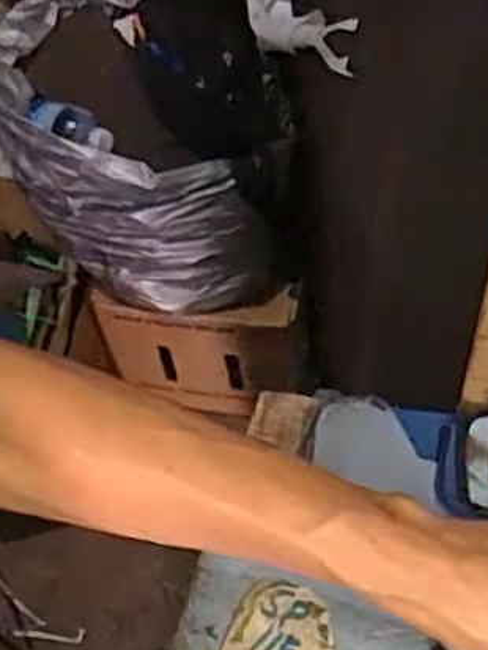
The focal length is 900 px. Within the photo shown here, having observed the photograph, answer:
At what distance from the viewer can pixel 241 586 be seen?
0.492 meters

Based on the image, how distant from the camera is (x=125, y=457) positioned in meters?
0.387

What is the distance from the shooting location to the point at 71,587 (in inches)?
58.41

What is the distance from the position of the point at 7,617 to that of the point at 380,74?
3.289 feet

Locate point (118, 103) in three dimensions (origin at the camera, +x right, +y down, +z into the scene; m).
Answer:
(-0.187, -0.328, 1.351)

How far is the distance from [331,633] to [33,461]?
0.196 m

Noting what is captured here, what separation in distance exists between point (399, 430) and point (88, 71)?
1007 mm

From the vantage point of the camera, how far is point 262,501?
0.391 meters

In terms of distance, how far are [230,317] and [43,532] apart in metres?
0.521

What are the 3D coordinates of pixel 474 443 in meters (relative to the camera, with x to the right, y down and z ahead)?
(0.128, 0.067, 0.507)

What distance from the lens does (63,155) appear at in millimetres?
1237

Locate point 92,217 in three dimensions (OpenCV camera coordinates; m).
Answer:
(-0.226, -0.157, 1.334)

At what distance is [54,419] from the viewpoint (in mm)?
385

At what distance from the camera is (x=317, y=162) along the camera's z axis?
1353 mm

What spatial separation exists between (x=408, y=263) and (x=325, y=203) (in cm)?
16.1

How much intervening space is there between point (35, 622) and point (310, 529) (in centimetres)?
115.9

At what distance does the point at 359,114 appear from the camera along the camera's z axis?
1.302 meters

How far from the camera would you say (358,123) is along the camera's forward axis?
51.61 inches
